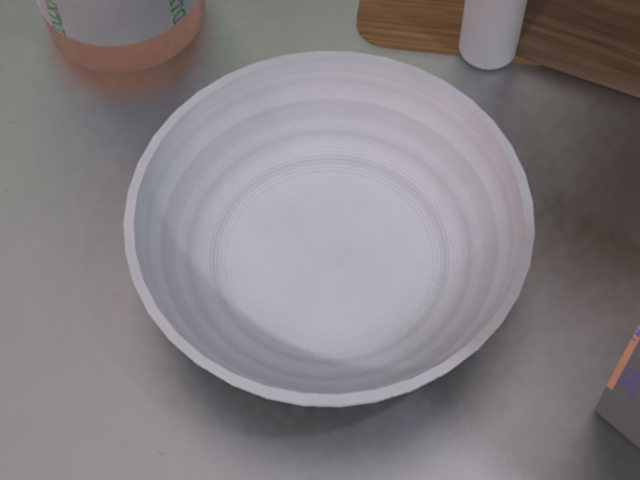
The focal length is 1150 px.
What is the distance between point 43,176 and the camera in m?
0.39

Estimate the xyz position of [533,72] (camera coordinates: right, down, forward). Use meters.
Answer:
(0.077, -0.060, 0.413)

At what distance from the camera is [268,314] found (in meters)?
0.36

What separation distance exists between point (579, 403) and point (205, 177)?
5.45 inches

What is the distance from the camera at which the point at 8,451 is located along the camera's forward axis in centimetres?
34.6

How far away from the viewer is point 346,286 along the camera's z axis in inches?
14.46

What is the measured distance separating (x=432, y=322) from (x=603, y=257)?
6.4 centimetres

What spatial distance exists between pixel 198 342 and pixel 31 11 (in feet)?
0.54

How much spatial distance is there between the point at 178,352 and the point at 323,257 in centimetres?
5.5

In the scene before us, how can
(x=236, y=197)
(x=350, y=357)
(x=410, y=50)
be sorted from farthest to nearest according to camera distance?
(x=410, y=50) > (x=236, y=197) > (x=350, y=357)

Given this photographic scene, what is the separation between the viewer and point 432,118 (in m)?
0.38

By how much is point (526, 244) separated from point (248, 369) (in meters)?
0.09

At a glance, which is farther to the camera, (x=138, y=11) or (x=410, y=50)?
(x=410, y=50)

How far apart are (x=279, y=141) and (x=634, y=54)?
13.1cm

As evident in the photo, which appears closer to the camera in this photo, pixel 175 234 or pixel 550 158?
pixel 175 234

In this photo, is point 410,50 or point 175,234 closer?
point 175,234

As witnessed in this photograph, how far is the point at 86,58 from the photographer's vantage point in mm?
412

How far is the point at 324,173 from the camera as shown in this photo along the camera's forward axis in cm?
38.8

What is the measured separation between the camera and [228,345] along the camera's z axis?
0.35 metres

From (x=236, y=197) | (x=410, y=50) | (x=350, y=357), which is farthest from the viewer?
(x=410, y=50)

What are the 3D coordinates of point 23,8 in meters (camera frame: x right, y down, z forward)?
(-0.111, -0.087, 0.431)

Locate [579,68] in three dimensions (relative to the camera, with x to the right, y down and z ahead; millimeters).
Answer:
(92, -61, 407)

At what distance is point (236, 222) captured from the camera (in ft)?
1.24
